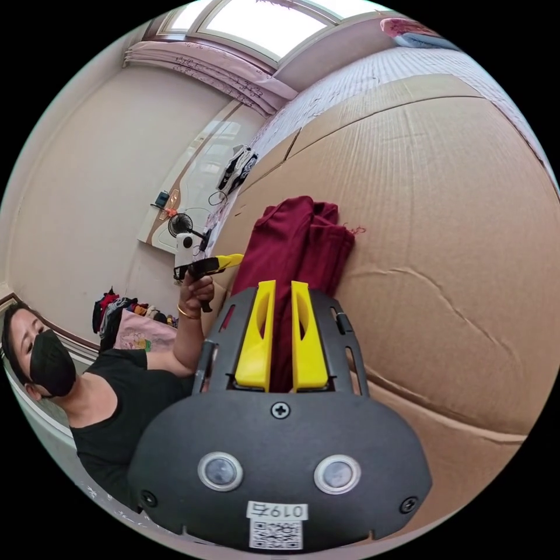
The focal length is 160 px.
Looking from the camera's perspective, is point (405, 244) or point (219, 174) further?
point (219, 174)

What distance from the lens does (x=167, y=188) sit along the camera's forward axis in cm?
149.5

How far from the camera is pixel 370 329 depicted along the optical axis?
7.13 inches

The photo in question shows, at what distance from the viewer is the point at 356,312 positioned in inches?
8.05

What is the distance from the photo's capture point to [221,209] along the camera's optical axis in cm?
146.8

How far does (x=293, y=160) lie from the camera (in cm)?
56.9

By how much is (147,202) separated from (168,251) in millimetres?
735

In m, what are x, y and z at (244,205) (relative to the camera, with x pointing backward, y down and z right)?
(-0.885, -0.463, -0.217)

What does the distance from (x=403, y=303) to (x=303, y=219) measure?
0.212 m

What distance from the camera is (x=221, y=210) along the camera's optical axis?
4.738 feet

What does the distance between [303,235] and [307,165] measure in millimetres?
356

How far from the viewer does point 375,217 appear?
220 mm

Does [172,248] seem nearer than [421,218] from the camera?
No

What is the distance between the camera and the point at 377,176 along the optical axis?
9.19 inches

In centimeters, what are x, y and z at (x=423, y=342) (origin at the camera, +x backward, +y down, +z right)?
(-12.7, 6.1, 15.0)

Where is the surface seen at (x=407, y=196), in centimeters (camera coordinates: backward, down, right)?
(-18.1, -13.1, 18.8)

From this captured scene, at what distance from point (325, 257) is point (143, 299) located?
2.292 metres

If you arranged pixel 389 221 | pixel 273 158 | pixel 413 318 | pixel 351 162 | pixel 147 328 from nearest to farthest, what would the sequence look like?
pixel 413 318
pixel 389 221
pixel 351 162
pixel 273 158
pixel 147 328

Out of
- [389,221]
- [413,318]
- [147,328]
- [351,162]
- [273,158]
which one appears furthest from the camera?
[147,328]

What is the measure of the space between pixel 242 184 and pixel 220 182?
0.424 metres

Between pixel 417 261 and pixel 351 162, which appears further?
pixel 351 162

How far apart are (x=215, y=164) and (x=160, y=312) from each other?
201.8 centimetres

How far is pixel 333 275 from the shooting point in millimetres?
239
